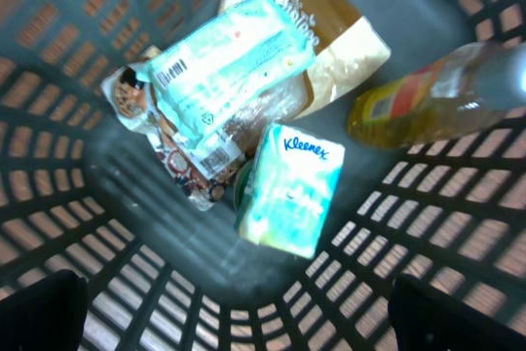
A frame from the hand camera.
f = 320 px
Is the end effector's horizontal position to the left of the yellow bottle at pixel 455,97? Yes or no?
Answer: Yes.
Which horizontal direction in the frame leads the yellow bottle at pixel 455,97 to the teal packet at pixel 290,188?
Answer: Left.
in the picture, is the yellow bottle at pixel 455,97 down or up relative to the teal packet at pixel 290,188?
Answer: Up.
